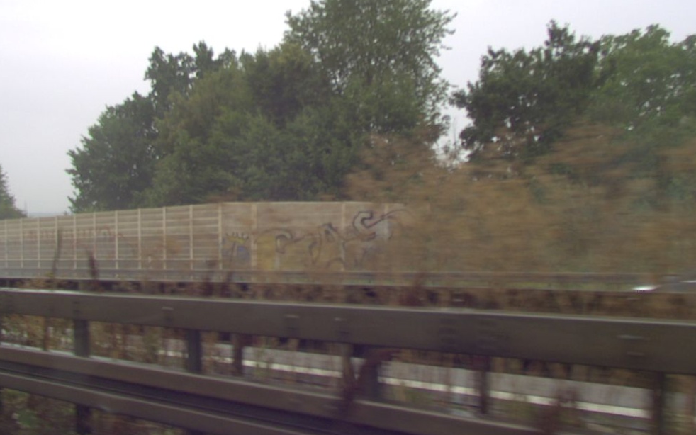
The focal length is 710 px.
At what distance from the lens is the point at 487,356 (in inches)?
121

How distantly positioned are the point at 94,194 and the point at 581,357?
59.6 m

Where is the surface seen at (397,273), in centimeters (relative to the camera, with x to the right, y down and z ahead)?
(202, 228, 3015)

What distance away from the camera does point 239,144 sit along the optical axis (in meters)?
36.3

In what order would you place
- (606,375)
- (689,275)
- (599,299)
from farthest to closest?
1. (599,299)
2. (689,275)
3. (606,375)

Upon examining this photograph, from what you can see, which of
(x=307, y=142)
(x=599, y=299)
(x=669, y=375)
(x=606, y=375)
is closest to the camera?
(x=669, y=375)

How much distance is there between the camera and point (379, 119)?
34.7 m

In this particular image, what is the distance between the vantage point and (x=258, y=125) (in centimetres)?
3549

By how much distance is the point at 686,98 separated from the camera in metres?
40.8

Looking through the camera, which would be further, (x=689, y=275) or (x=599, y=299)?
(x=599, y=299)

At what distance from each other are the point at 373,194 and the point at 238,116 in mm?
12862

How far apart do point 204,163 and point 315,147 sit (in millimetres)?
7011

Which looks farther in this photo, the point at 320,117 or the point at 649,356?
the point at 320,117

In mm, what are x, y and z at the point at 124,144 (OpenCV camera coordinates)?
(-18838, -5989, 58165)

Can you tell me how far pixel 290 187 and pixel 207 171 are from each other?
530 centimetres

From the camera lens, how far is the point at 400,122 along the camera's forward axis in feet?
114

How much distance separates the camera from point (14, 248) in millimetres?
43136

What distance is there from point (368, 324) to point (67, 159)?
195 ft

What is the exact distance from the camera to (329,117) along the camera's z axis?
36.1m

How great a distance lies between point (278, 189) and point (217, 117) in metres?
10.3

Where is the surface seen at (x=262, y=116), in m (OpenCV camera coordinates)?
(-4.74, -5.39, 38.86)

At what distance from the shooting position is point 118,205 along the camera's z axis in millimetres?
61471
